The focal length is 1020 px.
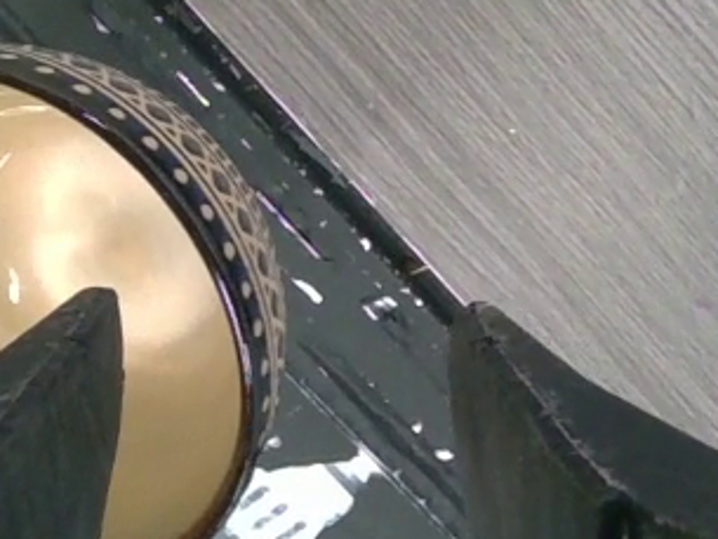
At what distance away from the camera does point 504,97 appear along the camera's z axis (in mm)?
372

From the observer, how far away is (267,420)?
186 millimetres

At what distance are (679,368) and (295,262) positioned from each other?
6.09 inches

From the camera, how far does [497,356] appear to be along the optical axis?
118 millimetres

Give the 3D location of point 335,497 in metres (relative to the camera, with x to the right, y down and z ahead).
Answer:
(-0.010, 0.093, 0.427)

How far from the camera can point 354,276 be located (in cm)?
39.6

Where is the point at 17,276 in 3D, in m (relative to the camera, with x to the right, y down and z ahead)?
(-0.078, 0.002, 0.230)

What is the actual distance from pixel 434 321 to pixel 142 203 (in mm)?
205

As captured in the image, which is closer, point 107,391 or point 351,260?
point 107,391

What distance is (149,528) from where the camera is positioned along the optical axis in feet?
0.68

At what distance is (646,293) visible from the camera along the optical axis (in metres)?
0.40

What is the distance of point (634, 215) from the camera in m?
0.39

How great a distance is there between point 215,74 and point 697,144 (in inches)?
7.05

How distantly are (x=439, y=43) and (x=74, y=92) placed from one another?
0.22 metres

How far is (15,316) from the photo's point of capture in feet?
0.76

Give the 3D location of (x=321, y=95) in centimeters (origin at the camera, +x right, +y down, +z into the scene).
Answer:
(-1.4, -6.5, 37.3)

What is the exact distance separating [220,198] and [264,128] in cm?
21.0

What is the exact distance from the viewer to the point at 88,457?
12.2 centimetres

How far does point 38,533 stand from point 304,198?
291 mm
